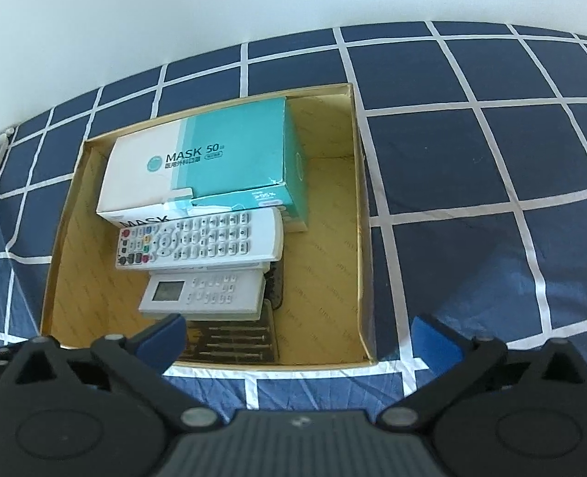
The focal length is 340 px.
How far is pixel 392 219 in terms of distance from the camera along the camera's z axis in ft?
1.17

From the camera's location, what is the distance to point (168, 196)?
29.8cm

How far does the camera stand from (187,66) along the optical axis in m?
0.53

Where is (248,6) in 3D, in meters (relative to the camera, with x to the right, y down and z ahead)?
(-0.074, -0.369, 0.452)

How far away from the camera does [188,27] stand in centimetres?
47.9

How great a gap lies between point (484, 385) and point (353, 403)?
0.26 meters

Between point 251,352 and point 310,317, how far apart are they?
6.8cm

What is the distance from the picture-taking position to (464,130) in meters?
0.37

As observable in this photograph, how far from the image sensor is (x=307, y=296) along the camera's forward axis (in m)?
0.34

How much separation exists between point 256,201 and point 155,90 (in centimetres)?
38.3

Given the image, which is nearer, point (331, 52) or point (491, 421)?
point (491, 421)

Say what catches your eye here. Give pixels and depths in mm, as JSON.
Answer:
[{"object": "yellow screwdriver set case", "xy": [235, 340], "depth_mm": 325}, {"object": "white TV remote", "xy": [200, 239], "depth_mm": 304}, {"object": "small screen", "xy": [168, 291], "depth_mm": 308}, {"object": "shallow cardboard box", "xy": [361, 223], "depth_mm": 247}]

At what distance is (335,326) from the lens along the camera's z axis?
0.32m

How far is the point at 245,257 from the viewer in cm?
28.9

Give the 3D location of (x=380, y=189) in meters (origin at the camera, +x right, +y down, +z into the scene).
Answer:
(0.097, -0.055, 0.372)

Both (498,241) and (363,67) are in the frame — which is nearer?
(498,241)

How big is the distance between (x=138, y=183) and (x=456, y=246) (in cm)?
32.9

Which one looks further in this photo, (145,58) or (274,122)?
(145,58)
